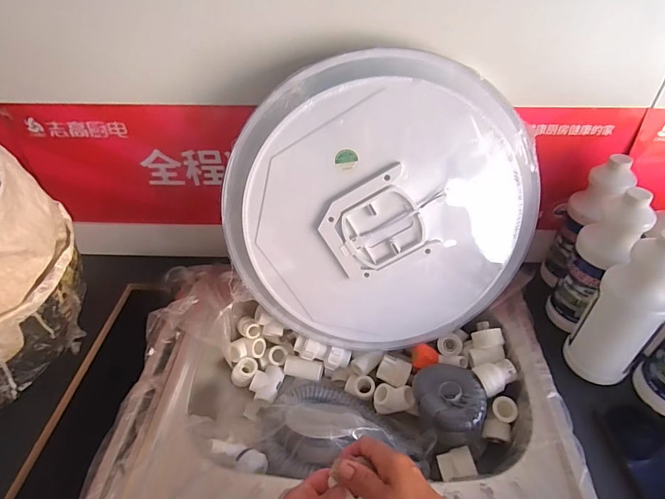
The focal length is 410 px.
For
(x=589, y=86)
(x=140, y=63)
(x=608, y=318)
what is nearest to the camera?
(x=608, y=318)

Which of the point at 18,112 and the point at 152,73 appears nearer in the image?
the point at 18,112

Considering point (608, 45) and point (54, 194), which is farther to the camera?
point (54, 194)

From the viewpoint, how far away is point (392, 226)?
0.578 meters

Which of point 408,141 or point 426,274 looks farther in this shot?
point 426,274

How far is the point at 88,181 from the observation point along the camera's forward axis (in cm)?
73.5

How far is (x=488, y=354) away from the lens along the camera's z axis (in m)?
0.622

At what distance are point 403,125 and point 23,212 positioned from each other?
1.427ft

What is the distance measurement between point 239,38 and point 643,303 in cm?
75.5

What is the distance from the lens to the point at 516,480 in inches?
19.05

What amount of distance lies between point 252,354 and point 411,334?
273mm

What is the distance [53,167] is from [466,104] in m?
0.657

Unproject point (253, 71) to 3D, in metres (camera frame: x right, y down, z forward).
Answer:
(-0.149, -0.340, 0.792)

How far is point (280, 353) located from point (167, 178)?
1.163 feet

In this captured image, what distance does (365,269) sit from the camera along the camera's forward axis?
0.600 m

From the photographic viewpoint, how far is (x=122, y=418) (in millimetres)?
547

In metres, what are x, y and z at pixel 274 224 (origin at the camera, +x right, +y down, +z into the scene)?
(-0.080, -0.035, 0.580)

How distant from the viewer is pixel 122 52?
0.705 m

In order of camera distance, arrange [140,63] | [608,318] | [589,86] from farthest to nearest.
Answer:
[140,63]
[589,86]
[608,318]

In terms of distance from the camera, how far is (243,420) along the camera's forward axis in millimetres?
674

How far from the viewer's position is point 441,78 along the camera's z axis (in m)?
0.509

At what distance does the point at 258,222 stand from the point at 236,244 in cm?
5.3

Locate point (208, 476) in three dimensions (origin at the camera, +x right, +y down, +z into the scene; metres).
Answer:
(-0.146, 0.269, 0.495)
